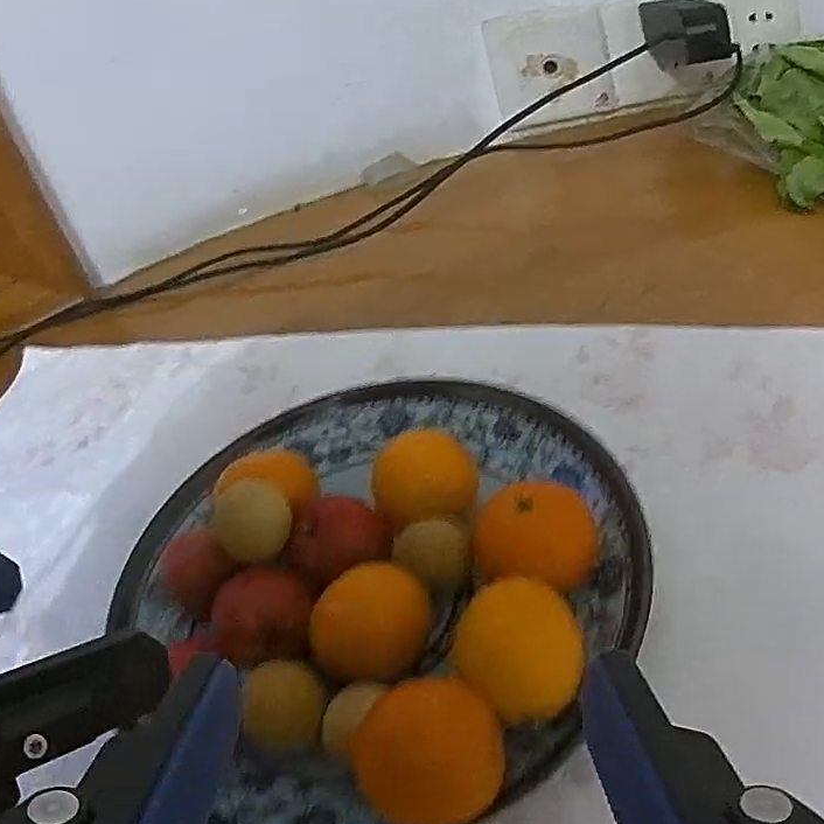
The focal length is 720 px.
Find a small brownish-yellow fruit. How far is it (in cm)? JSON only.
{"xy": [253, 521], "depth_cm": 21.3}
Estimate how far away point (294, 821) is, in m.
0.17
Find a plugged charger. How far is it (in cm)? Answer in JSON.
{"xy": [689, 30], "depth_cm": 37.1}
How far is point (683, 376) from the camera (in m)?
0.27
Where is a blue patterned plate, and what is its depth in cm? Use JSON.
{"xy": [306, 805], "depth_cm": 17.8}
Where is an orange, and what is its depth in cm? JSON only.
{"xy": [428, 747], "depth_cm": 14.8}
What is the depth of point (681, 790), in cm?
7.9
